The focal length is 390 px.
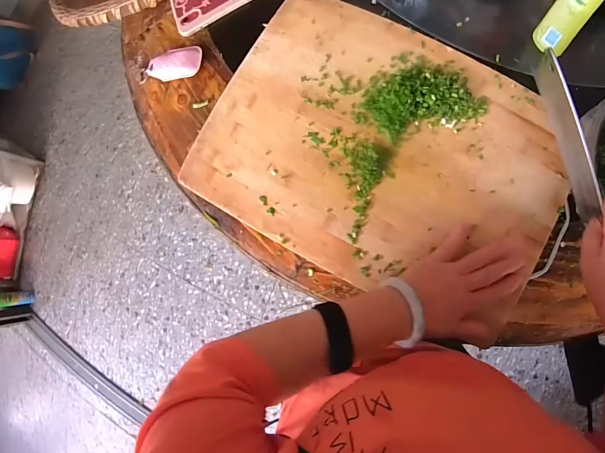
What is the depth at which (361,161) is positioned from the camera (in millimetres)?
427

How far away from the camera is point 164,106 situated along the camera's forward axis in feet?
1.76

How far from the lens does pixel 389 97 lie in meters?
0.41

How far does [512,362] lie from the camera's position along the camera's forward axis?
1.12 meters

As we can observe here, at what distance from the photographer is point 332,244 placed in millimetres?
432

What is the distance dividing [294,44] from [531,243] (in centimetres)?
38.3

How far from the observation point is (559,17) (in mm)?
317

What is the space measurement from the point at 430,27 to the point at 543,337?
0.50 m

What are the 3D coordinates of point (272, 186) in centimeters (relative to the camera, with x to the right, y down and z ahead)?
(-3.6, -4.7, 45.2)

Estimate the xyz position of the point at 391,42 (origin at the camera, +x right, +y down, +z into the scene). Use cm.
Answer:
(9.9, -22.4, 42.0)

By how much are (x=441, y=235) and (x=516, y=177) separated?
11.3 cm

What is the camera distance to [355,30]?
17.16 inches

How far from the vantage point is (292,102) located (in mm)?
447

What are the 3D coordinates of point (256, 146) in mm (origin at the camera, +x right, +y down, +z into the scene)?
(-58, -97, 462)

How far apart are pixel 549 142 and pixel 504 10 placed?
0.735ft

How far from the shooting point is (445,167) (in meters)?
0.41
